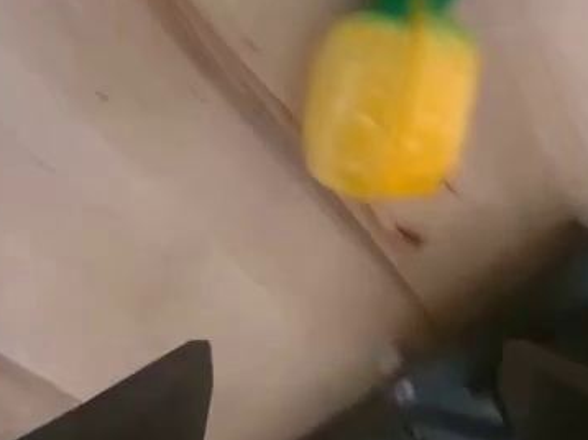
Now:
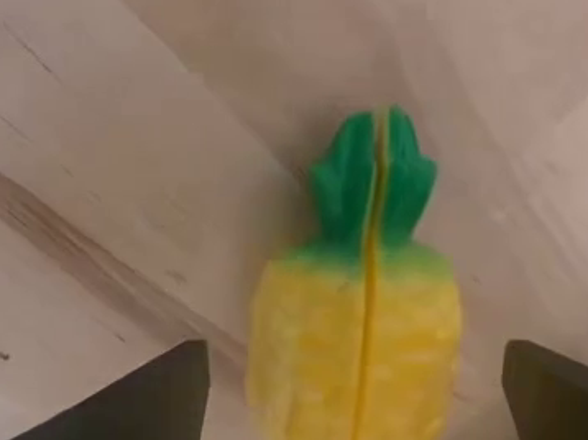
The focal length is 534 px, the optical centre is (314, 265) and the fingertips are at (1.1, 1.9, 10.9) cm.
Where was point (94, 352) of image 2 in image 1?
[178, 108]
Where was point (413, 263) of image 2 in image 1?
[445, 24]
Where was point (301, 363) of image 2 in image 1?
[358, 89]
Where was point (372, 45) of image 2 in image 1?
out of view
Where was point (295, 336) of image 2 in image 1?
[356, 68]
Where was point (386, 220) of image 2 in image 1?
out of view
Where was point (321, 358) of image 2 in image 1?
[375, 85]
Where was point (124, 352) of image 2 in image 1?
[202, 111]
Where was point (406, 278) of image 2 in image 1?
[440, 33]
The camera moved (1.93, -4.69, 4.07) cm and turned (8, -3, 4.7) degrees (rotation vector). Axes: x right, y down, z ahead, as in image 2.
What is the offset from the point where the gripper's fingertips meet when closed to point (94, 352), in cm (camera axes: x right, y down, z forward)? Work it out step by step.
Same point in image 1: (178, 108)
Lens distortion: small
Without the rotation = (178, 108) rotated by (-8, 3, -4.7) degrees = (202, 198)
Disparity in y = 198 - 352 = -154 px
Pixels from centre = 198 - 265 = -67 px
Depth = (focal length * move down - pixels from centre * move ahead) / disparity = (534 * (-4.69) - (-67) * 4.07) / (-154) = (-2504.46 - (-272.69)) / (-154) = -2231.77 / (-154) = 14.5 cm
Right of the camera = (x - centre x) * depth / focal length = (94 - 314) * 14.5 / 534 = -6.0 cm
Down from the camera = (y - centre y) * depth / focal length = (352 - 265) * 14.5 / 534 = 2.4 cm
From the fingertips = (right, down, depth) - fingertips = (-6.0, 2.4, 14.5) - (1.1, 1.9, 10.9) = (-7.1, 0.5, 3.6) cm
Between the fingers? no
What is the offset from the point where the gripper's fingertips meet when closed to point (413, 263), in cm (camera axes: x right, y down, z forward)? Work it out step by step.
Same point in image 1: (445, 24)
Lens distortion: small
Without the rotation = (445, 24) rotated by (-8, 3, -4.7) degrees = (451, 96)
Disparity in y = 96 - 263 = -167 px
Pixels from centre = 96 - 265 = -169 px
Depth = (focal length * move down - pixels from centre * move ahead) / disparity = (534 * (-4.69) - (-169) * 4.07) / (-167) = (-2504.46 - (-687.83)) / (-167) = -1816.63 / (-167) = 10.9 cm
Right of the camera = (x - centre x) * depth / focal length = (413 - 314) * 10.9 / 534 = 2.0 cm
Down from the camera = (y - centre y) * depth / focal length = (263 - 265) * 10.9 / 534 = 0.0 cm
From the fingertips = (right, down, depth) - fingertips = (2.0, 0.0, 10.9) - (1.1, 1.9, 10.9) = (0.9, -1.9, 0.0) cm
Between the fingers? no
